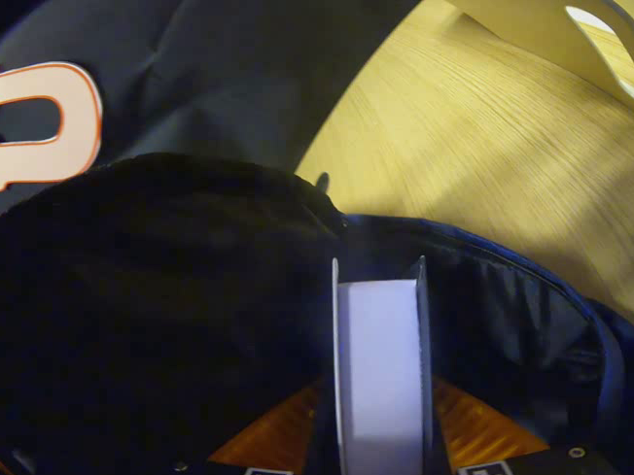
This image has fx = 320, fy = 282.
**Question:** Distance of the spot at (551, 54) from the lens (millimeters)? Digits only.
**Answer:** 147

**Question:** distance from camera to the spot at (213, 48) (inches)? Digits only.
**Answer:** 13.3

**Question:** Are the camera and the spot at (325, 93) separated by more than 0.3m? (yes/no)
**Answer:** yes

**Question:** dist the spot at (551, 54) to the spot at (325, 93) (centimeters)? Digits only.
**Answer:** 38.0

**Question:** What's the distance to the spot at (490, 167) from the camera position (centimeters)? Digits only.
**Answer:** 20.4

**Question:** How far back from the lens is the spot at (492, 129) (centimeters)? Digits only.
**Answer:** 20.5

